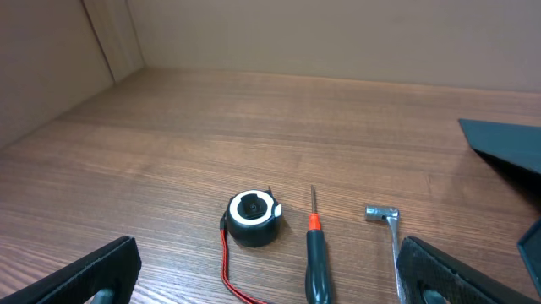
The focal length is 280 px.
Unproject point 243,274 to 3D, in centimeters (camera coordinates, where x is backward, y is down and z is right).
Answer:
(-25.2, 11.2, -2.6)

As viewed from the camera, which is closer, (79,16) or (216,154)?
(216,154)

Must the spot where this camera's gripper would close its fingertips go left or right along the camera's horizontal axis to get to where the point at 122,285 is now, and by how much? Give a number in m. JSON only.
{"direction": "left", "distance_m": 0.046}

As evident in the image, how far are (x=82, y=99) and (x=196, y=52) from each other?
0.263m

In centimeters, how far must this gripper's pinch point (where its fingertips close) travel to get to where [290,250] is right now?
18.6

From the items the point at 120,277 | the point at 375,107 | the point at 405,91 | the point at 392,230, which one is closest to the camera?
the point at 120,277

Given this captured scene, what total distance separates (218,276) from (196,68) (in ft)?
1.804

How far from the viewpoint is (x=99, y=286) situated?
0.074 meters

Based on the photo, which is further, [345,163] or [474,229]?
[345,163]

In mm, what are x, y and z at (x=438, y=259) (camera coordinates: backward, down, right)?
(-74, 29, 46)

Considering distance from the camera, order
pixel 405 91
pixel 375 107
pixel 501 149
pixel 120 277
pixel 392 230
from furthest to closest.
pixel 405 91 > pixel 375 107 > pixel 501 149 > pixel 392 230 > pixel 120 277

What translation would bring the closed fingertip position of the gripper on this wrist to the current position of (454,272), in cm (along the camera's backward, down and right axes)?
(2.7, -0.4, 4.7)

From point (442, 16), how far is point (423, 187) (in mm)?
343

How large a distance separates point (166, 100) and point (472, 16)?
1.893 ft

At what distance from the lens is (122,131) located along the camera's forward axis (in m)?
0.460

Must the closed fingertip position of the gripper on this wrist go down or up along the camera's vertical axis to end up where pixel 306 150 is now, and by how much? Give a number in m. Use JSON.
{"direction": "up", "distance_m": 0.037}

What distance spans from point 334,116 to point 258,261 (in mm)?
292

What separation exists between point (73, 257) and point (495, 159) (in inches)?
20.15

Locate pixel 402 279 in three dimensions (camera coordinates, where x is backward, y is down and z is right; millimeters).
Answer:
(-93, 43, 45)

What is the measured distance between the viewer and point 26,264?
268 millimetres

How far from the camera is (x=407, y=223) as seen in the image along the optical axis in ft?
0.949

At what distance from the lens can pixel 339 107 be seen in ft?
1.618

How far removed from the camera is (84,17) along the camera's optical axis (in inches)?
20.86

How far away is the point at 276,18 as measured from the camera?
1.826ft

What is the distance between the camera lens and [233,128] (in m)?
0.451

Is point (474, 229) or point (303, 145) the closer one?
point (474, 229)

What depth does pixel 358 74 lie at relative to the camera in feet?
1.908
